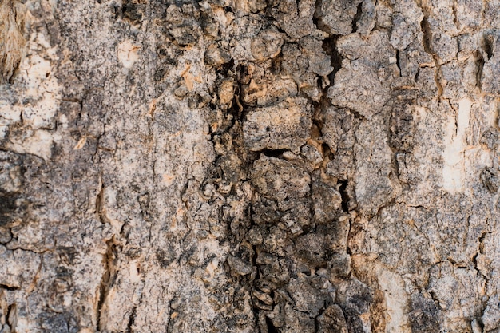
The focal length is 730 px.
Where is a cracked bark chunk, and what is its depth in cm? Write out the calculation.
Position in the image: (279, 126)
Edges: (243, 136), (310, 116)
Apparent size = √((310 − 243)² + (136 − 116)²) = 70 px
True size ≈ 3.4 cm
Depth = focal length × true size / apparent size = 730 × 3.4 / 70 = 35.5 cm
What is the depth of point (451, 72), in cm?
35.0
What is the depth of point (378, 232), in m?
0.351
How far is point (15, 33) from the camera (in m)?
0.340
